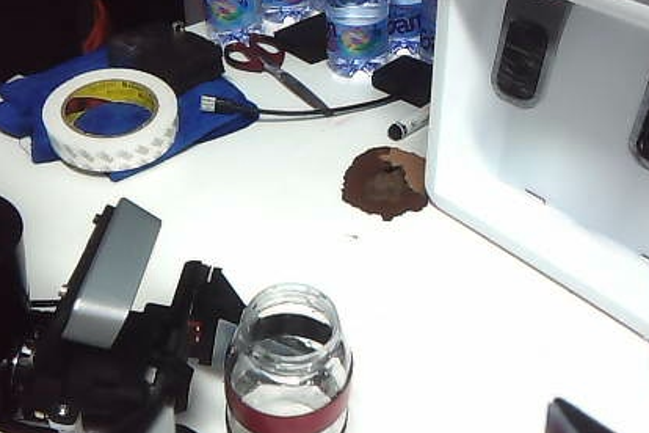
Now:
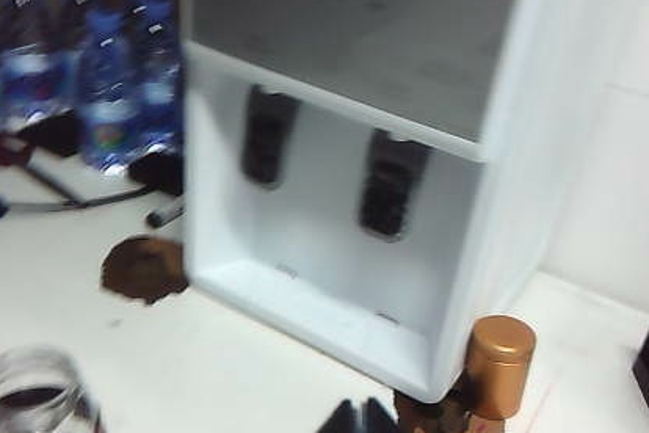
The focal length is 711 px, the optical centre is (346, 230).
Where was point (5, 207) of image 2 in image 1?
[256, 113]
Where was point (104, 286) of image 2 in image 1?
[343, 198]
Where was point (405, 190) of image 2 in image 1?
out of view
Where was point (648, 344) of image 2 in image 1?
out of view
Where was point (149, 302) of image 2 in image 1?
[387, 217]
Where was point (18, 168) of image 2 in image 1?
[270, 74]
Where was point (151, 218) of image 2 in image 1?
[393, 129]
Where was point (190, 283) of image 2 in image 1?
[429, 200]
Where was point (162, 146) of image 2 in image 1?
[408, 52]
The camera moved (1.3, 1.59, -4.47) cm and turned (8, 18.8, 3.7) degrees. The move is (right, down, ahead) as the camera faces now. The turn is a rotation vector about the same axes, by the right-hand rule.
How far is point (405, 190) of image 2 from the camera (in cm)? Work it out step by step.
Match in image 1: out of view, so can't triangulate
Estimated depth: about 48.7 cm
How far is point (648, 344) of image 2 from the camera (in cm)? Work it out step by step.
Match in image 1: out of view, so can't triangulate
Estimated depth: about 60.7 cm
